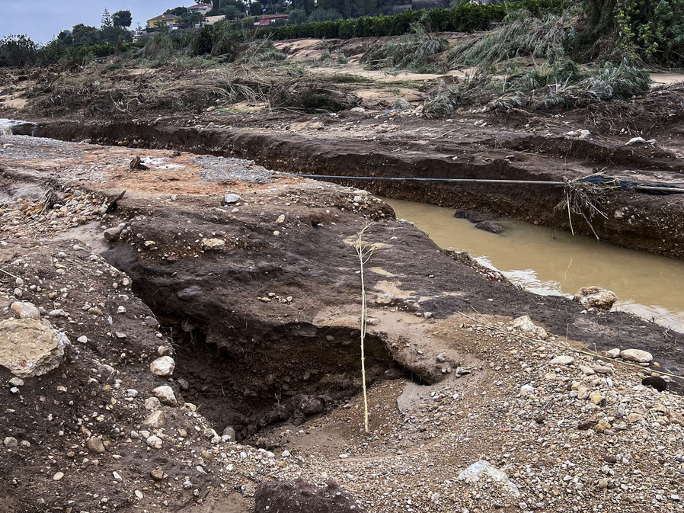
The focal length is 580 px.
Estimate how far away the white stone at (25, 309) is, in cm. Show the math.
Edges: (10, 309), (39, 311)
Physical size ≈ 15.1 cm
Size in the image = sqrt((39 - 10)^2 + (311 - 309)^2) = 29 px
Distance from the camera = focal length * physical size / size in the image = 580 * 15.1 / 29 = 302.0 cm
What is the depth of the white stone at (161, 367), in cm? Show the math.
Edges: (149, 366), (175, 366)
Physical size ≈ 14.9 cm
Size in the image = 175 - 149 = 26 px
Distance from the camera = focal length * physical size / size in the image = 580 * 14.9 / 26 = 332.4 cm
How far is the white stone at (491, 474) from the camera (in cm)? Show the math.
Edges: (458, 474), (519, 493)
Physical size ≈ 27.5 cm
Size in the image = sqrt((519 - 458)^2 + (493 - 474)^2) = 64 px
Distance from the camera = focal length * physical size / size in the image = 580 * 27.5 / 64 = 249.2 cm
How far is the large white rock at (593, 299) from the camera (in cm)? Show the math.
Edges: (575, 294), (616, 300)
Physical size ≈ 33.4 cm
Size in the image = sqrt((616 - 575)^2 + (300 - 294)^2) = 41 px
Distance from the camera = focal length * physical size / size in the image = 580 * 33.4 / 41 = 472.5 cm
